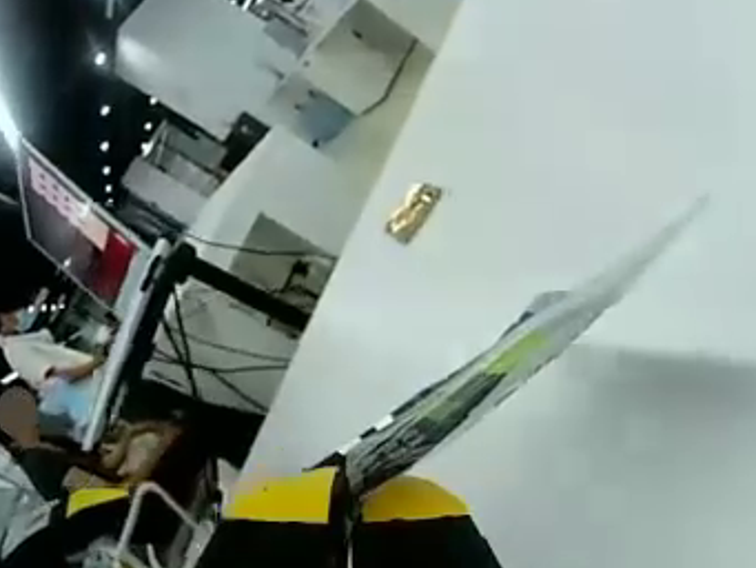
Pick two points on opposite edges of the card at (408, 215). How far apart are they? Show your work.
Physical size ≈ 6.2 cm
Endpoints: (393, 236), (432, 185)
Apparent size = √((432 − 393)² + (236 − 185)²) = 64 px
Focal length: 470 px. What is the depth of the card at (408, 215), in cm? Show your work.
Distance from the camera = focal length × physical size / apparent size = 470 × 6.2 / 64 = 45.5 cm
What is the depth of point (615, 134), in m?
0.257
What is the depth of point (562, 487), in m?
0.178
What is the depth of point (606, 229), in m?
0.232
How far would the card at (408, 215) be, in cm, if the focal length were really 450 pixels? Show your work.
Distance from the camera = focal length × physical size / apparent size = 450 × 6.2 / 64 = 43.6 cm
